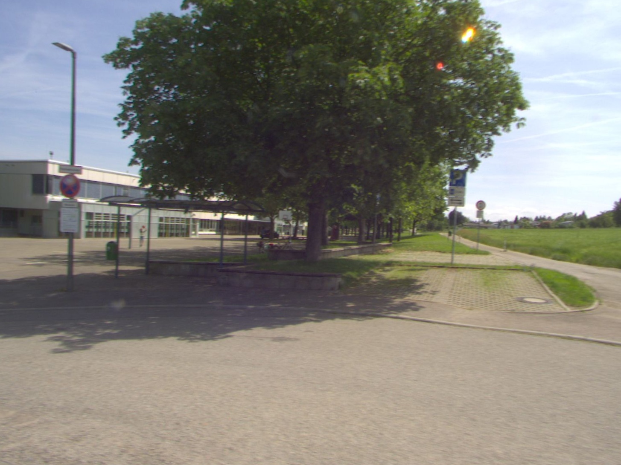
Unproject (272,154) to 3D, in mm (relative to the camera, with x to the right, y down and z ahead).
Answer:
(-936, -1864, 10479)

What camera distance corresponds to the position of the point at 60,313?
28.7 ft

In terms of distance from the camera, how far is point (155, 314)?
28.0 feet

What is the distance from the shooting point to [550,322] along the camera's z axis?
7358 mm

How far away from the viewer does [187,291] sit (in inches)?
438

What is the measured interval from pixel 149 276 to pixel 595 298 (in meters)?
13.3

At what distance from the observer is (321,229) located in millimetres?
14070

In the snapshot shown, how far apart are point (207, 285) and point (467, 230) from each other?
55.8 m

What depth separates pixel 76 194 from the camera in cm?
1119

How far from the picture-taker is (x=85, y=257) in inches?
855

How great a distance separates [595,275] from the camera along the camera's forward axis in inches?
572

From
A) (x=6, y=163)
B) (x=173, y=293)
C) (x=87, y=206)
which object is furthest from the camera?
(x=6, y=163)

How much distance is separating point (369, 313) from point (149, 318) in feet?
13.9

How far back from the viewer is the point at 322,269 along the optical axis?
12.4 m

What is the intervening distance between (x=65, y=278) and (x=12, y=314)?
5.37 m

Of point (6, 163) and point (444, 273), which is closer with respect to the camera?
point (444, 273)

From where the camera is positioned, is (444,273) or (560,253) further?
(560,253)

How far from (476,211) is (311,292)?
18370 mm

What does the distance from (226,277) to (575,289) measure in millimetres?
9363

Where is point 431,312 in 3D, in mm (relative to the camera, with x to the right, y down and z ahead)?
(2372, 1511, 8080)

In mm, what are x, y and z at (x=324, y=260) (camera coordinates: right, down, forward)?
(472, 907, 14212)

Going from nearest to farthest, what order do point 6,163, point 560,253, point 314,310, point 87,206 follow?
point 314,310, point 560,253, point 87,206, point 6,163

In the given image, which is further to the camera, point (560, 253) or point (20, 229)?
point (20, 229)
